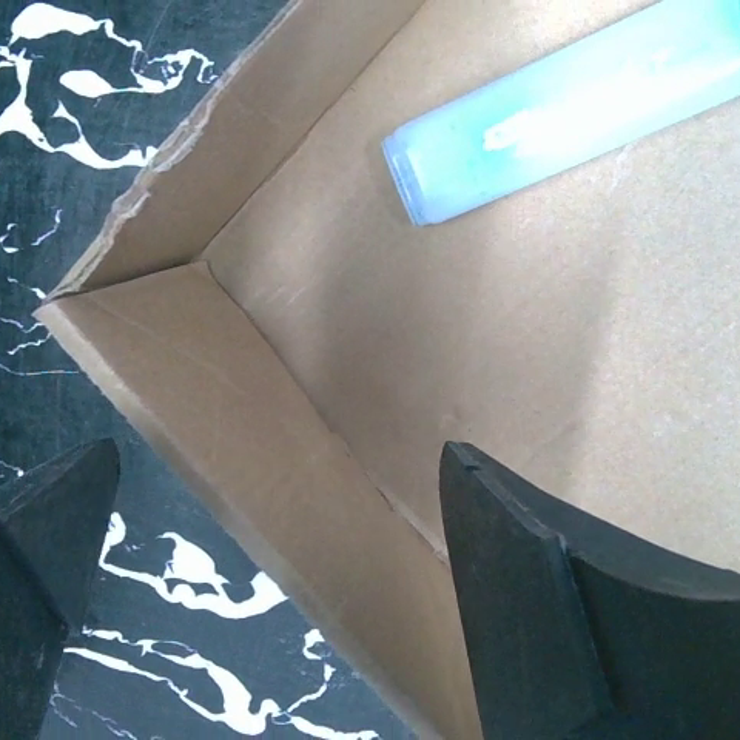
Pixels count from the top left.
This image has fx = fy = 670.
What direction should the gripper shift laterally to get closer to the light blue highlighter @ column 689, row 53?
[A] right
[B] left
A
In the photo, do the fingertips sit to the right or to the left of the box @ column 672, row 327?
[A] left
[B] right
A
To drag the box @ column 672, row 327 across to the light blue highlighter @ column 689, row 53, does it go up or down in the image?
[A] up
[B] down
A
